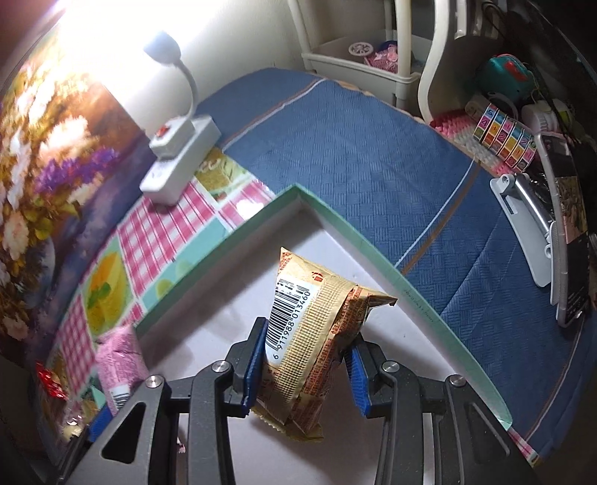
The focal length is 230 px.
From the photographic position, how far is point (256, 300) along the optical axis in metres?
0.16

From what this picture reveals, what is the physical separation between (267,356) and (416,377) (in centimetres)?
6.2

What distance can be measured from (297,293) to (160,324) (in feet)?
0.45

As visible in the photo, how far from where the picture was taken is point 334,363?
9.1cm

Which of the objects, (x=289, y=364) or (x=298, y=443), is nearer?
(x=289, y=364)

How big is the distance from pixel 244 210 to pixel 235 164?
0.07 meters

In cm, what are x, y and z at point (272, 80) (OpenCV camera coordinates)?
(-4.7, -28.9, 27.8)

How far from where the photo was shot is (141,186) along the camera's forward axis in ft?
0.67

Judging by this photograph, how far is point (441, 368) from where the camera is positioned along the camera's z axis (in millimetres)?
123

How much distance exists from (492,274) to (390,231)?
9.5 centimetres

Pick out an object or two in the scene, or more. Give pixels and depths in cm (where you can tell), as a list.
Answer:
- golden snack packet [310, 336]: 8.9 cm
- pink packet [119, 358]: 12.1 cm
- phone [567, 239]

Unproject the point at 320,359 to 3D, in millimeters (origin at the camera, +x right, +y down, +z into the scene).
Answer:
(7, 39, 86)

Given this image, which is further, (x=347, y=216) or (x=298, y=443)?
(x=347, y=216)

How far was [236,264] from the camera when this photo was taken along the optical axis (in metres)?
0.17

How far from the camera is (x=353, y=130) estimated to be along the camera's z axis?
20.5 centimetres

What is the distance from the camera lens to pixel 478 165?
0.552 feet

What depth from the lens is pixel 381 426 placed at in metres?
0.12

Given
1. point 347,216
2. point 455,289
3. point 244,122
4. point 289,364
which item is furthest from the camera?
point 244,122
